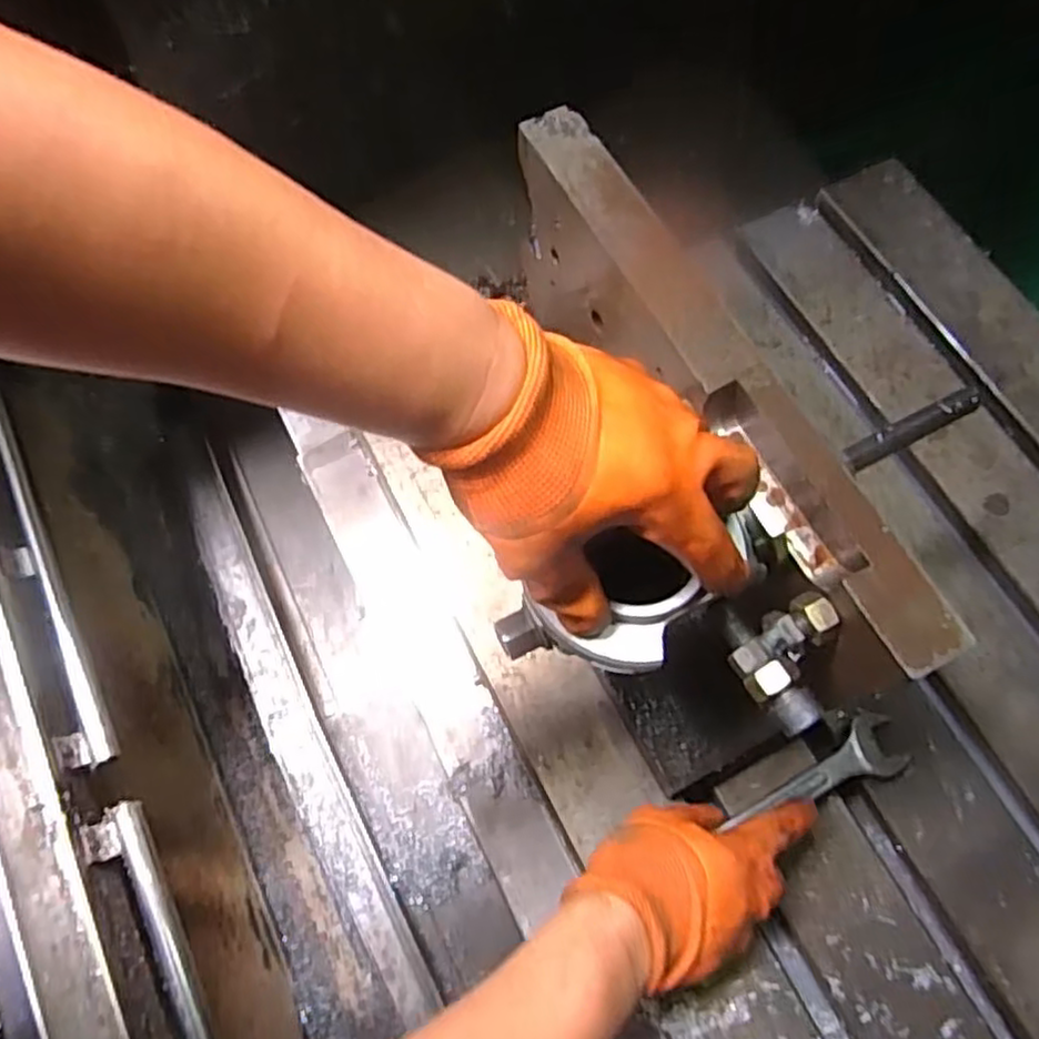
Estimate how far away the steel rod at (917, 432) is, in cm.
46.3
